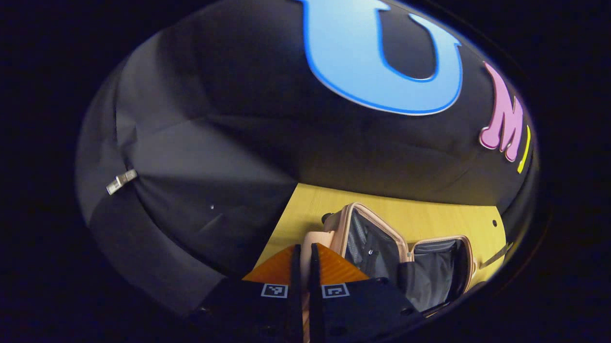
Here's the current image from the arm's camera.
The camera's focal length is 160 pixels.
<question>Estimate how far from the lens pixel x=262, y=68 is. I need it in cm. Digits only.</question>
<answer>18.5</answer>
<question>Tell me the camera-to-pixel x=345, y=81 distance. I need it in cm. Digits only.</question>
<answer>17.9</answer>
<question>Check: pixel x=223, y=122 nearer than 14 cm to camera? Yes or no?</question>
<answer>No</answer>
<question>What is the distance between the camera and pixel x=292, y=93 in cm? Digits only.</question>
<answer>21.9</answer>
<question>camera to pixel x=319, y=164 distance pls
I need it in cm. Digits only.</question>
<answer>34.4</answer>
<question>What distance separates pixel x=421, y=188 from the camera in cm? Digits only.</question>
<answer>33.0</answer>
